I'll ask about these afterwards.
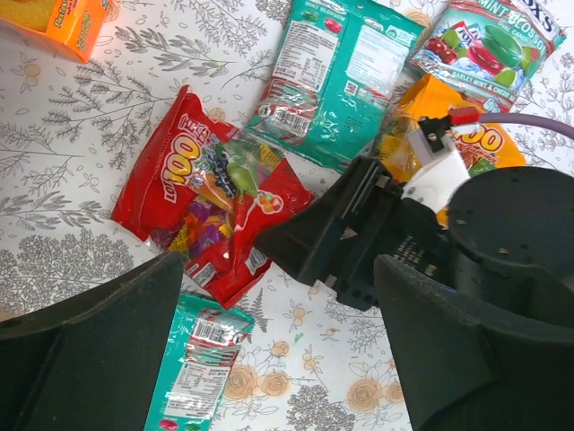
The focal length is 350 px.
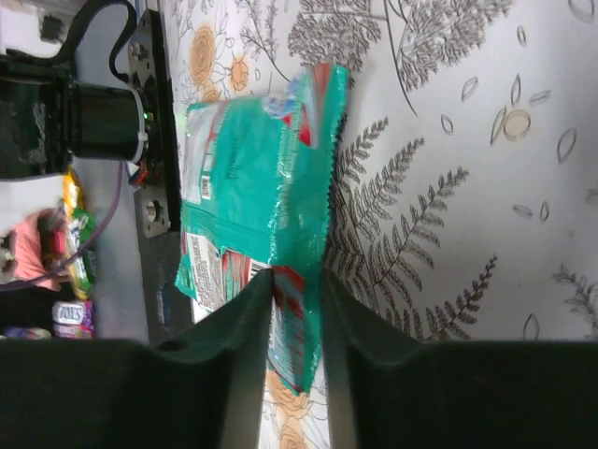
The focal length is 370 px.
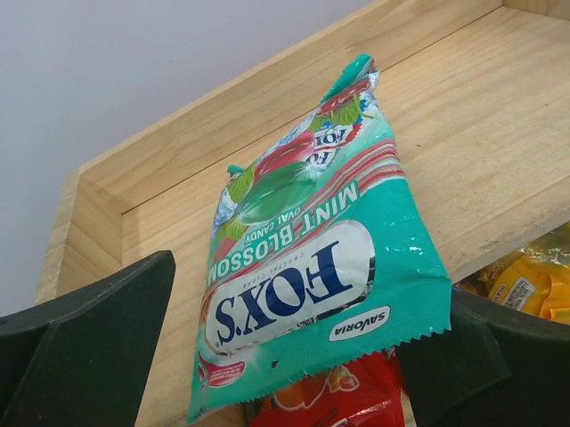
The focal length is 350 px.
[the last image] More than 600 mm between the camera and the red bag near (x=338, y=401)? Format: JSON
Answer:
{"value": false}
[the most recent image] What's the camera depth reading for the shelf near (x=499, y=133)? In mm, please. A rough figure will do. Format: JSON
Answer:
{"value_mm": 202}
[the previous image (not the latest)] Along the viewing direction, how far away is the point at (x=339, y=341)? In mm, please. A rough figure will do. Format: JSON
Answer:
{"value_mm": 76}
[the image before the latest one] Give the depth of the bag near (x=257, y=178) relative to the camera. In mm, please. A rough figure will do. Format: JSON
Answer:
{"value_mm": 155}
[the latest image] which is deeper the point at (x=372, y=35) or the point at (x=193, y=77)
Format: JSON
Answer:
{"value": "point at (x=193, y=77)"}
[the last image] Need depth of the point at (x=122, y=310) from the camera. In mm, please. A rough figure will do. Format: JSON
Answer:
{"value_mm": 102}
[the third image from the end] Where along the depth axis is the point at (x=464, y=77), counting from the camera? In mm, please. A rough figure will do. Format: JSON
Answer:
{"value_mm": 360}
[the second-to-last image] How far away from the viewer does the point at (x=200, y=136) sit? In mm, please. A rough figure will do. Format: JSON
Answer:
{"value_mm": 200}
